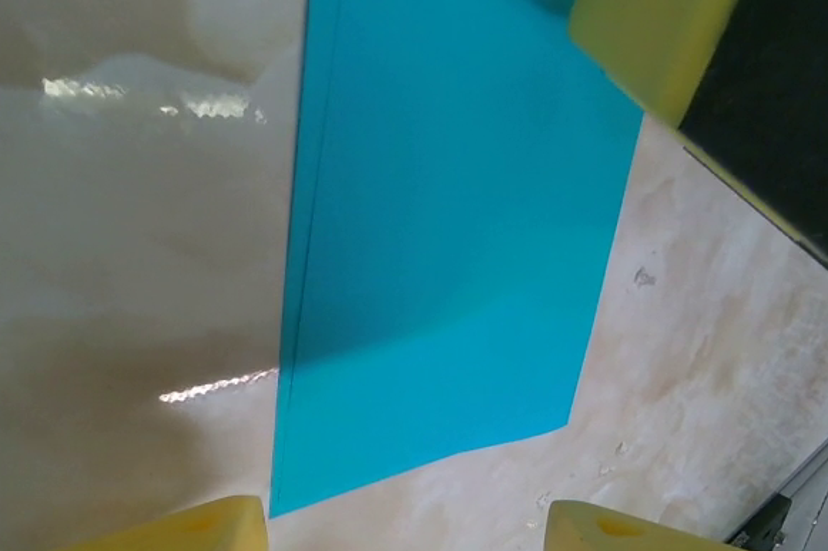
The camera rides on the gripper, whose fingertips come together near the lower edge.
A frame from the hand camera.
**Find the gripper displacement, left-right and up-down in the camera view, that aligns it with the paper seen at (x=441, y=245).
(A) right by 1 cm, up by 3 cm
(B) right by 1 cm, down by 3 cm**
(A)

**How far must you still advance to be level with the paper seen at (x=441, y=245)?
(A) 4 cm
(B) 2 cm
(C) 9 cm**
(A)

